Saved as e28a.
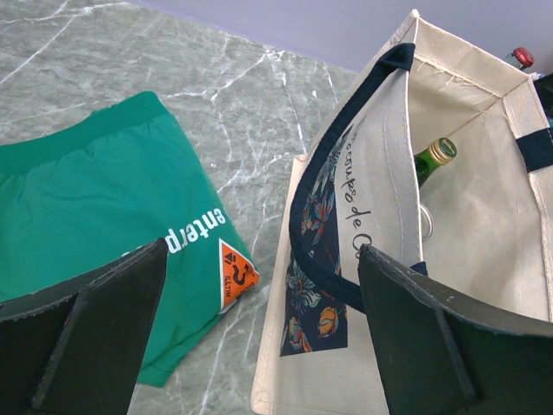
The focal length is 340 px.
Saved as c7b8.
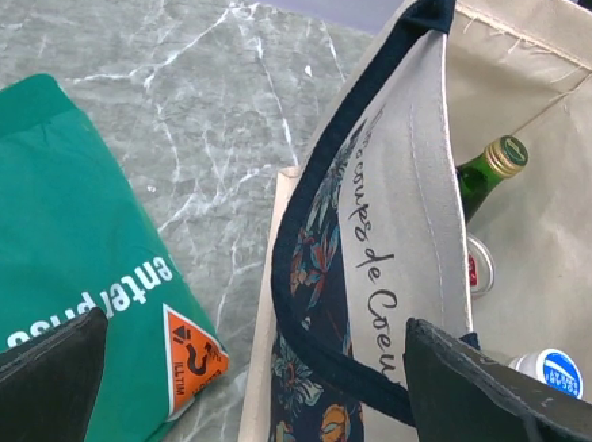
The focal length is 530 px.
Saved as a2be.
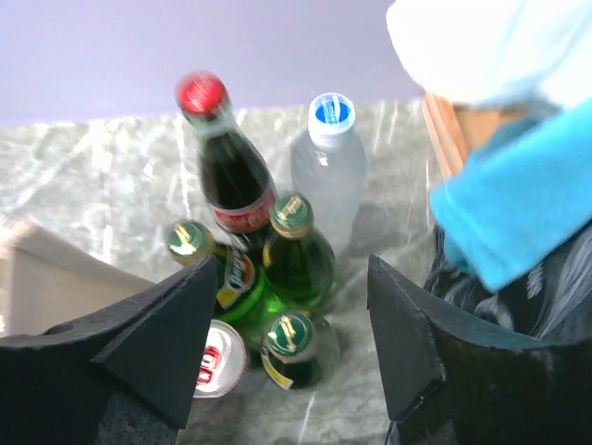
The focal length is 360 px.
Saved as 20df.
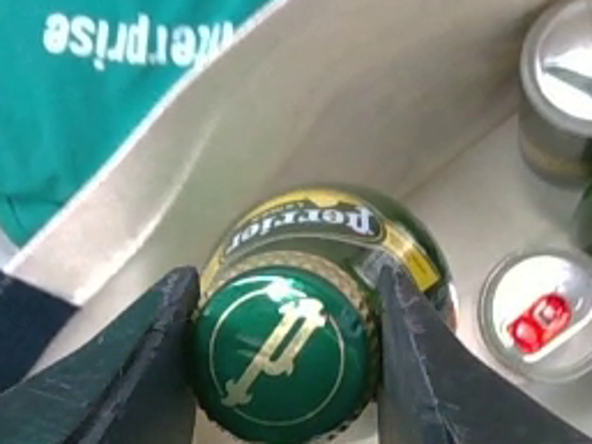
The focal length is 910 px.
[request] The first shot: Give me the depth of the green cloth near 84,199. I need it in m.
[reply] Estimated at 0.327 meters.
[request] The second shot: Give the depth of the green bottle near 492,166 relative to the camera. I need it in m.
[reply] The camera is 0.376 meters from the green bottle near 492,166.
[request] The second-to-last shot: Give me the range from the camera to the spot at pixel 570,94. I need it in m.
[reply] Looks like 0.138 meters.
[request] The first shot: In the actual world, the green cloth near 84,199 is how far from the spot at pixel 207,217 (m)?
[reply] The distance is about 0.120 meters.
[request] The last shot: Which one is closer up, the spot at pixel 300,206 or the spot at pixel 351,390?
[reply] Pretty sure it's the spot at pixel 351,390.
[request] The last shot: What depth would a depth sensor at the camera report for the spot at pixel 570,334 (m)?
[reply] I'd estimate 0.341 meters.
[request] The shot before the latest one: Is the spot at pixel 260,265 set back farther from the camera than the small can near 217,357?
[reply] Yes
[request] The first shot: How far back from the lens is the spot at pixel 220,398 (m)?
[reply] 0.345 meters.
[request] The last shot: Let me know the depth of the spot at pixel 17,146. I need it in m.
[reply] About 0.487 meters.
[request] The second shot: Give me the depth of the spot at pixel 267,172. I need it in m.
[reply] Maybe 0.517 meters.
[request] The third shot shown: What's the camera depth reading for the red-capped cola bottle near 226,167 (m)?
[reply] Depth: 0.248 meters.
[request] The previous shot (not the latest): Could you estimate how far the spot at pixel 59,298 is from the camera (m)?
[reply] Its depth is about 0.179 meters.
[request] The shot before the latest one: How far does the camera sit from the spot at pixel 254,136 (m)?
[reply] Estimated at 0.490 meters.
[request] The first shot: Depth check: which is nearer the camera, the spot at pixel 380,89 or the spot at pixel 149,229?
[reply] That's the spot at pixel 380,89.
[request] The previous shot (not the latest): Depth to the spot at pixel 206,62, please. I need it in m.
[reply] Around 0.446 meters.
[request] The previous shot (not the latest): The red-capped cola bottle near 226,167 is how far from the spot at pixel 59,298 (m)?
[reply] Approximately 0.123 meters.
